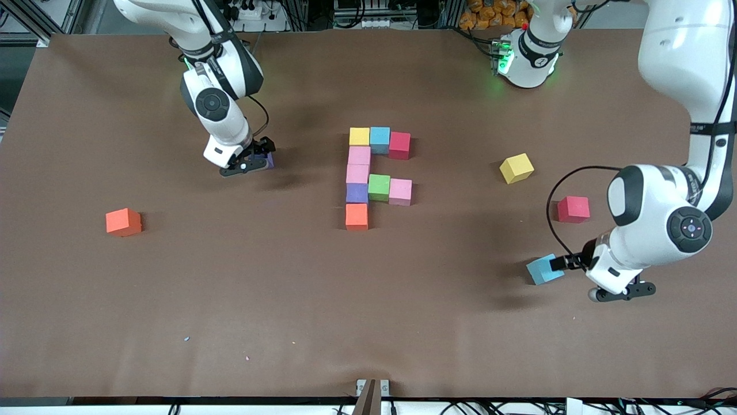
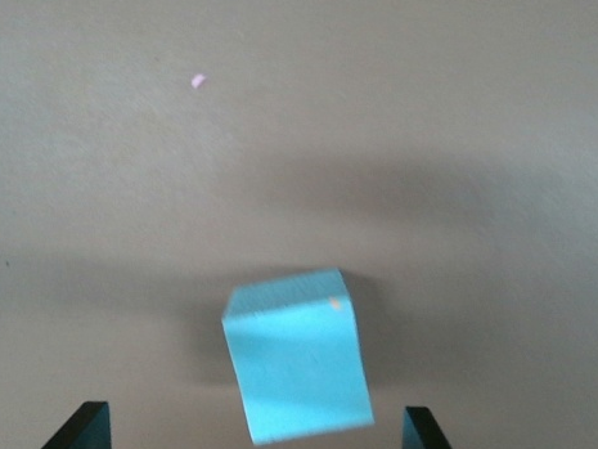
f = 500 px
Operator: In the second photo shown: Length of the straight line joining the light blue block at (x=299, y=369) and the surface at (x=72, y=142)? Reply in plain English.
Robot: The 3D distance between the light blue block at (x=299, y=369) and the surface at (x=72, y=142) comes to 0.17 meters.
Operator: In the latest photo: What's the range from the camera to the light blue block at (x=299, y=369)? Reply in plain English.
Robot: The camera is separated from the light blue block at (x=299, y=369) by 0.23 meters.
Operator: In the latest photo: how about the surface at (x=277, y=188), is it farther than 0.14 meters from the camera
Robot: yes
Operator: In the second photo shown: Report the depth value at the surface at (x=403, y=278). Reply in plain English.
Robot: The surface at (x=403, y=278) appears at a camera distance of 0.28 meters.
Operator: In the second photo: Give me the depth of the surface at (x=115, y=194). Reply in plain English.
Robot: Seen from the camera, the surface at (x=115, y=194) lies at a depth of 0.27 meters.
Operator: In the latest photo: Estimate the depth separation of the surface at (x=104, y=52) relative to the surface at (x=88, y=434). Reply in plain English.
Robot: The surface at (x=104, y=52) is more remote from the camera than the surface at (x=88, y=434) by 0.13 meters.
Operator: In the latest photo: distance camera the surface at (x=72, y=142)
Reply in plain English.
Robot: Seen from the camera, the surface at (x=72, y=142) lies at a depth of 0.27 meters.
